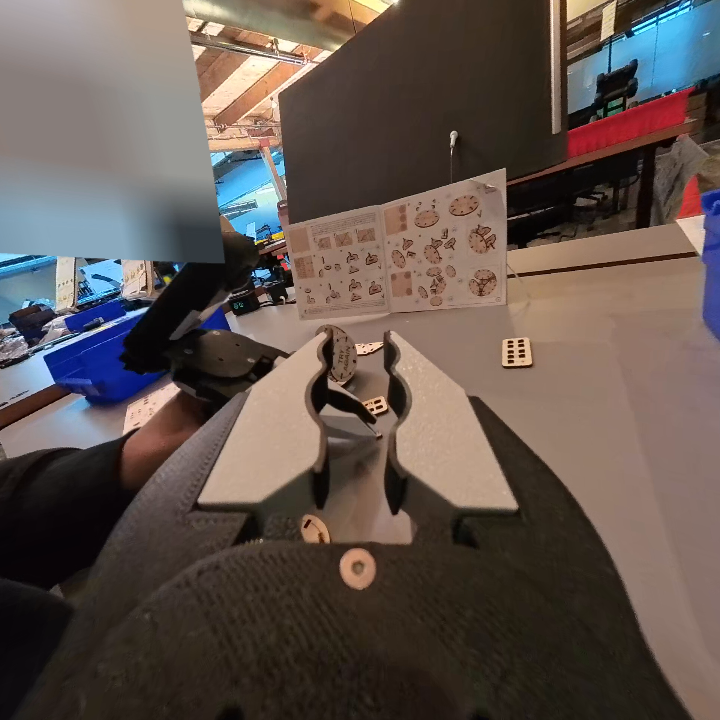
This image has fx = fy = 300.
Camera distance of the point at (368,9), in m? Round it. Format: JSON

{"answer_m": 3.80}

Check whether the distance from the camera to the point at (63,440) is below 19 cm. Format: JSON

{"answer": false}

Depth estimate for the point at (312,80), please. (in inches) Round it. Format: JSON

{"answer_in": 21}

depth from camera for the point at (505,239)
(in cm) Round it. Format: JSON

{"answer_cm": 39}

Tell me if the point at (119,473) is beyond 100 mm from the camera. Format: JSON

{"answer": true}

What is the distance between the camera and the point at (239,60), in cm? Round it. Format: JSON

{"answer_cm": 439}

